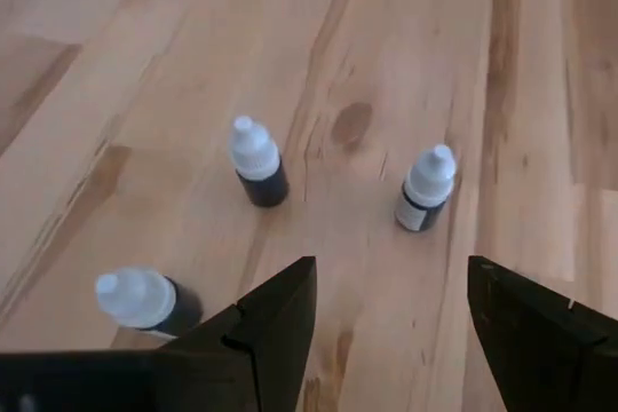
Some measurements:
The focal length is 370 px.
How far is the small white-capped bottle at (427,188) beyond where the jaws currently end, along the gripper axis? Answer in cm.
3.5 cm.

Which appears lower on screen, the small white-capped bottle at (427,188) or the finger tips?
The finger tips.

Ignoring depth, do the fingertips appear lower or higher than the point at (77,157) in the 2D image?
Lower.

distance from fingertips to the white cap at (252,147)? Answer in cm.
6.8 cm.

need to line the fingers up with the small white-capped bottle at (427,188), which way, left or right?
Right.

